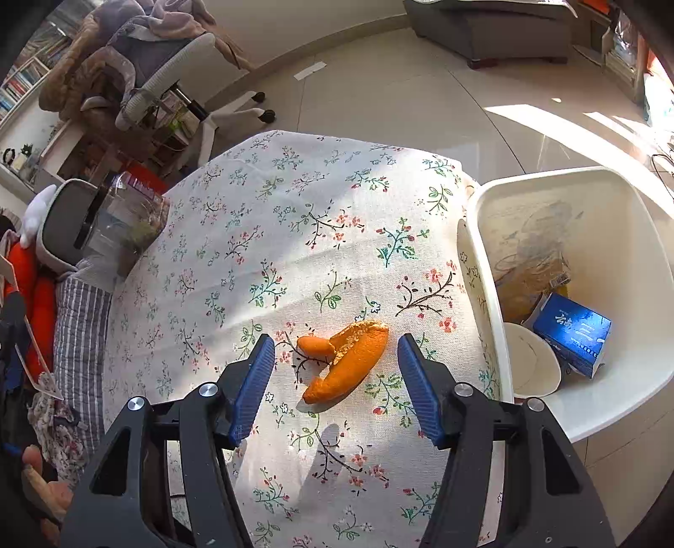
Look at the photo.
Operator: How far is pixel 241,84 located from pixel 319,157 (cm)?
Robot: 157.6
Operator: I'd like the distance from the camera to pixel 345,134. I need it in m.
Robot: 0.697
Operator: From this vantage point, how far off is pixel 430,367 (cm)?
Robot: 8.9
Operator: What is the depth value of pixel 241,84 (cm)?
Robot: 128.2
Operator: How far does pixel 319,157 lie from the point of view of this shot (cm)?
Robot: 32.6
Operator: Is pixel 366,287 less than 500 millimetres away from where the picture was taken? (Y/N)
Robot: Y
